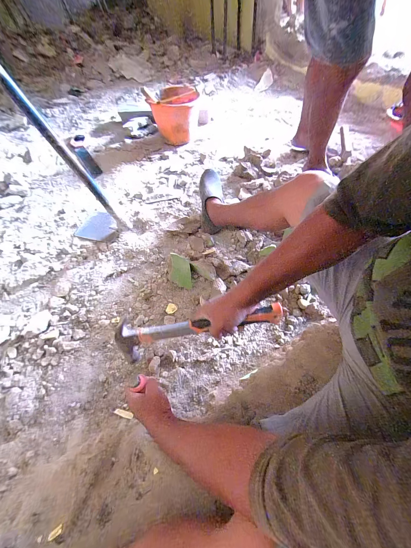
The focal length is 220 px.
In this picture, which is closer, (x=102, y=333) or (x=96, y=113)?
(x=102, y=333)

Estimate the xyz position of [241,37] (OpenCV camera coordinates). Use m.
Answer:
(0.301, -1.960, 1.843)

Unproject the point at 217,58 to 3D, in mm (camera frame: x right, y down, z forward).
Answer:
(101, -1872, 1931)

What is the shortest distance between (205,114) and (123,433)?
1645 millimetres

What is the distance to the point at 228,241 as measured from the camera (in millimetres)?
870

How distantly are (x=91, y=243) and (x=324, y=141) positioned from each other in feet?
4.162

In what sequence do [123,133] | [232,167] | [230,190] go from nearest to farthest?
1. [230,190]
2. [232,167]
3. [123,133]

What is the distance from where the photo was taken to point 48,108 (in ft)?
5.512

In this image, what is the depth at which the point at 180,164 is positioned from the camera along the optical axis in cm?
120.6

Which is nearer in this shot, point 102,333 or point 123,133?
point 102,333

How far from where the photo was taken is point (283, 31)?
171.3cm

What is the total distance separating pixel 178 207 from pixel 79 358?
0.699 m

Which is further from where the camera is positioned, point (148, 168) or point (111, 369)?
point (148, 168)

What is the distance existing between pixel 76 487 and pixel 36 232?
0.979 metres

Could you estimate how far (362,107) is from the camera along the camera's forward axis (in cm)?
127.7

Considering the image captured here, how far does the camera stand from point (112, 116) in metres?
1.558

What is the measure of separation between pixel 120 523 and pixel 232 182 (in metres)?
1.120

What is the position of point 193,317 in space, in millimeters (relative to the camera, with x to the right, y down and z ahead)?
(-39, 141, 717)

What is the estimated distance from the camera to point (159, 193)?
1.071m

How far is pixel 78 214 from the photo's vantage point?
1057 millimetres

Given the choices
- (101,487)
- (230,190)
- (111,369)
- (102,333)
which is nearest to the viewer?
(101,487)

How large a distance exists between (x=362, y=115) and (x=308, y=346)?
1.465m

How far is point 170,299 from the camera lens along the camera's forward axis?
0.763 metres
